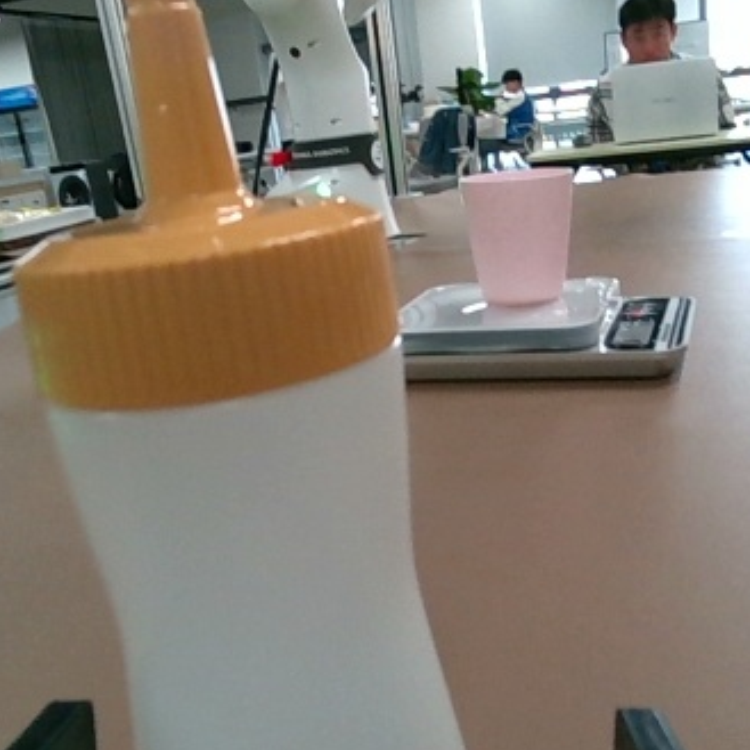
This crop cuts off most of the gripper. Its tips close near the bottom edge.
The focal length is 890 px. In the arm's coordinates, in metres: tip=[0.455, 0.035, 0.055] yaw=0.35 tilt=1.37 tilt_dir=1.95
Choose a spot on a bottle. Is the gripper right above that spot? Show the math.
Bottle: at (215, 352)
Spot straight below the gripper: (362, 723)
Offset right in the image ≈ -0.003 m
Offset up in the image ≈ -0.033 m (as if seen from straight overhead; perspective puts the point's pixel above the landing spot)
Image right, in the arm's axes = (cos(yaw), sin(yaw)) = (cos(0.35), sin(0.35)) = (0.939, 0.343)
Image up, in the arm's axes = (-sin(yaw), cos(yaw)) = (-0.343, 0.939)
Move = offset right × image right + offset up × image up = -0.003 × (0.939, 0.343) + (-0.033) × (-0.343, 0.939) = (0.009, -0.032) m
Target = tip + move = (0.455, 0.035) + (0.009, -0.032) = (0.464, 0.003) m
Distance to move = √(0.009² + (-0.032)²) = 0.033 m
Lined up (within 0.02 m)? 0.033 ≥ 0.02, so no
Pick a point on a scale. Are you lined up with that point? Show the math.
Scale: at (593, 331)
Spot straight below the gripper: (362, 723)
Offset right in the image ≈ 0.115 m
Offset up in the image ≈ 0.389 m
Image right, in the arm's axes = (cos(yaw), sin(yaw)) = (cos(0.35), sin(0.35)) = (0.939, 0.343)
Image up, in the arm's axes = (-sin(yaw), cos(yaw)) = (-0.343, 0.939)
Move = offset right × image right + offset up × image up = 0.115 × (0.939, 0.343) + 0.389 × (-0.343, 0.939) = (-0.025, 0.405) m
Target = tip + move = (0.455, 0.035) + (-0.025, 0.405) = (0.430, 0.440) m
Distance to move = √((-0.025)² + 0.405²) = 0.406 m
Lined up (within 0.02 m)? 0.406 ≥ 0.02, so no
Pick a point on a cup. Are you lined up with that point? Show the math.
Cup: at (518, 210)
Spot straight below the gripper: (362, 723)
Offset right in the image ≈ 0.082 m
Offset up in the image ≈ 0.433 m
Image right, in the arm's axes = (cos(yaw), sin(yaw)) = (cos(0.35), sin(0.35)) = (0.939, 0.343)
Image up, in the arm's axes = (-sin(yaw), cos(yaw)) = (-0.343, 0.939)
Move = offset right × image right + offset up × image up = 0.082 × (0.939, 0.343) + 0.433 × (-0.343, 0.939) = (-0.072, 0.435) m
Target = tip + move = (0.455, 0.035) + (-0.072, 0.435) = (0.383, 0.470) m
Distance to move = √((-0.072)² + 0.435²) = 0.441 m
Lined up (within 0.02 m)? 0.441 ≥ 0.02, so no
